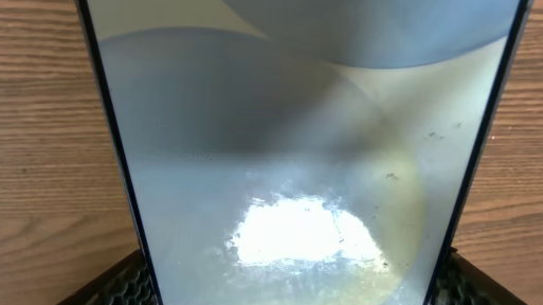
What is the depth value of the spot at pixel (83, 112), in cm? 17.1
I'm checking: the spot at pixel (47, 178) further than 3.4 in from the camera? yes
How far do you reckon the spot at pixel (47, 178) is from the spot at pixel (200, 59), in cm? 18.1
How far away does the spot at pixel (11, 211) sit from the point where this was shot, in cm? 21.3
